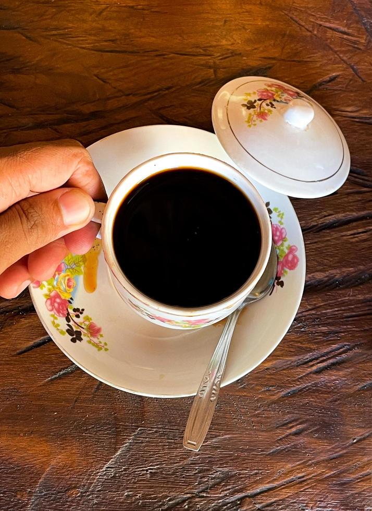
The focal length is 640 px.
| the spot at pixel (x=15, y=10) to the white ceramic cup @ (x=159, y=307) depth separation (cm) | 10.3 |
| the white saucer @ (x=144, y=340) range from camera (cm) | 33.3 |
| the ceramic lid @ (x=281, y=136) depth (cm) | 32.9 |
| camera-to-metal spoon @ (x=219, y=364) distance (cm) | 31.7 |
| 3D distance between the spot at pixel (x=15, y=10) and the ceramic lid @ (x=281, y=136) (cm) | 19.1 |
| camera distance difference the spot at pixel (x=136, y=9) vs the cup of black coffee @ (x=184, y=239) (cm) | 8.3 |
| viewer distance to the spot at pixel (x=96, y=17) (cm) | 40.0 |
